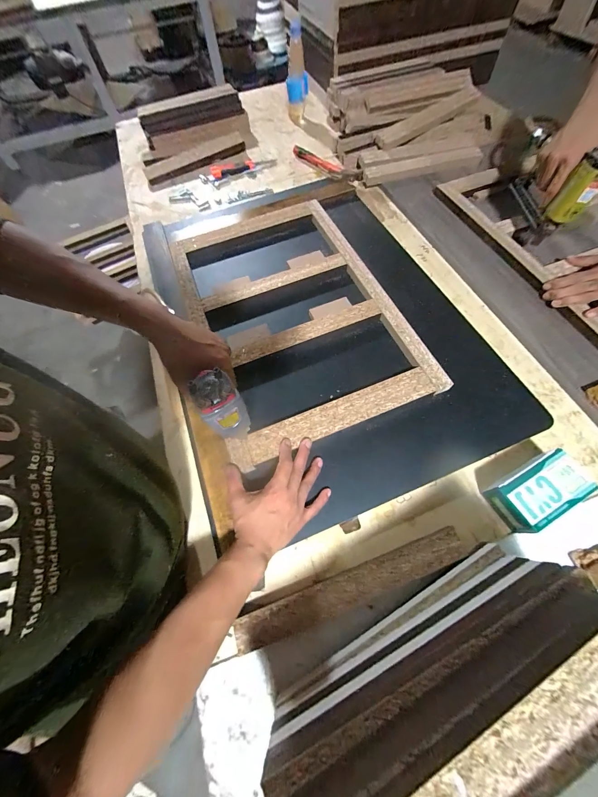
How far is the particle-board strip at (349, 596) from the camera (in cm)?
35.7
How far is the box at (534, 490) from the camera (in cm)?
38.1
